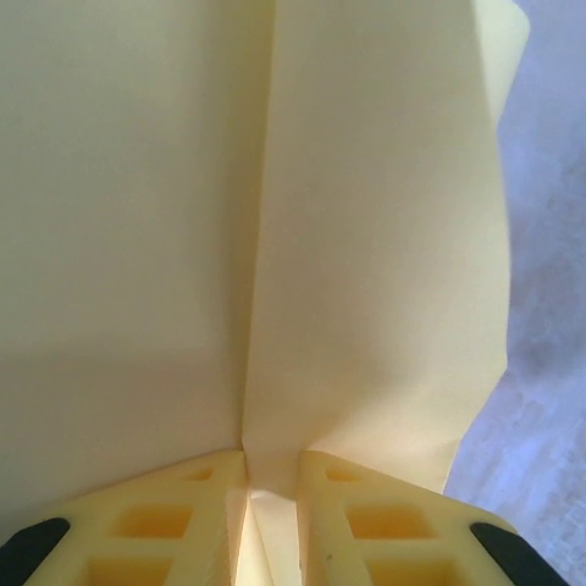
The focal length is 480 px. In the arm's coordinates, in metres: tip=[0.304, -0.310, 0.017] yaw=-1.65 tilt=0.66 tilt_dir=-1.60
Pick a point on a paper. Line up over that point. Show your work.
Paper: pixel (115, 125)
Spot straight below the gripper: (259, 462)
Error right in the image ≈ -0.020 m
Error up in the image ≈ 0.065 m
Image right, in the arm's axes = (cos(yaw), sin(yaw)) = (cos(-1.65), sin(-1.65)) = (-0.079, -0.997)
Image up, in the arm's axes = (-sin(yaw), cos(yaw)) = (0.997, -0.079)
Move = error right * image right + error up * image up = -0.020 * (-0.079, -0.997) + 0.065 * (0.997, -0.079) = (0.066, 0.015) m
Target = tip + move = (0.304, -0.310) + (0.066, 0.015) = (0.370, -0.295) m
Length of the move = sqrt(0.066^2 + 0.015^2) = 0.068 m
Lined up to begin with (within 0.02 m)? 0.068 >= 0.02, so no
